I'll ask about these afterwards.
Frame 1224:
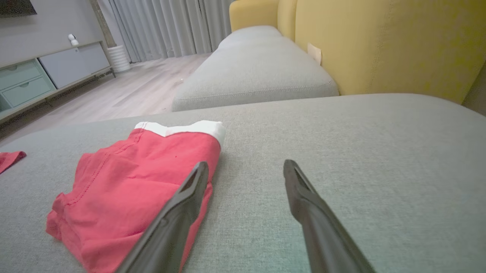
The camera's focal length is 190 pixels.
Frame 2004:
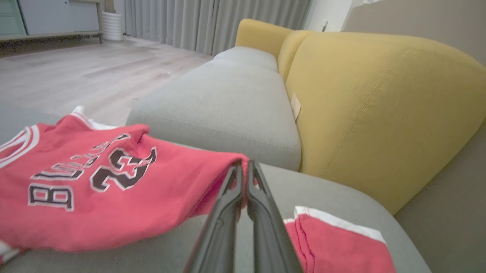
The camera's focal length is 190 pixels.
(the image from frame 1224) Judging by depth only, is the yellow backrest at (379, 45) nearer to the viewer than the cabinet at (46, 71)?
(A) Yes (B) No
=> (A)
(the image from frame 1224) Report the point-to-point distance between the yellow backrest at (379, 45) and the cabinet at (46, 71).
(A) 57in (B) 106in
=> (B)
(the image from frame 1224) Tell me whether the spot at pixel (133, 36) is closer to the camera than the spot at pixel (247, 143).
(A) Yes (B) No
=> (B)
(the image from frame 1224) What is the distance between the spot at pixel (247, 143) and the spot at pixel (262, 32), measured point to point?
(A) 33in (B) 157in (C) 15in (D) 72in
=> (D)
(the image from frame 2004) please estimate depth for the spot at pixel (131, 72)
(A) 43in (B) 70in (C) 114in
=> (B)
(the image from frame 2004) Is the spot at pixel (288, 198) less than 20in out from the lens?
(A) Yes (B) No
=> (A)
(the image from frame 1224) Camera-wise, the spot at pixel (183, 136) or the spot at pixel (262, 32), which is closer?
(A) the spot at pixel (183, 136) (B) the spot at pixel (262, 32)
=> (A)
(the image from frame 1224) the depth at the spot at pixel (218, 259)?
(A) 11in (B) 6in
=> (B)
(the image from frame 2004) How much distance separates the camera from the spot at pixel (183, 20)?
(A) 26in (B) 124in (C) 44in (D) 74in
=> (B)
